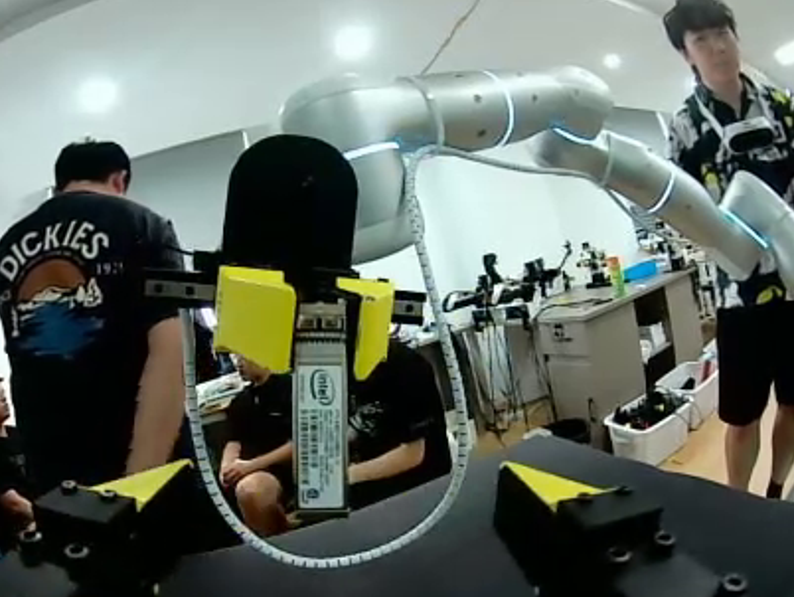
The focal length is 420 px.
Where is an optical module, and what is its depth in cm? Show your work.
Position in the image: (320, 410)
Edge pixels: (293, 401), (348, 401)
Size in the image = 348 - 293 = 55 px
Physical size ~ 1.4 cm
Distance = focal length * physical size / size in the image = 420 * 1.4 / 55 = 10.7 cm
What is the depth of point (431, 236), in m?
3.004
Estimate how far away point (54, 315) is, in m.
0.584
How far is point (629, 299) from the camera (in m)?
1.677
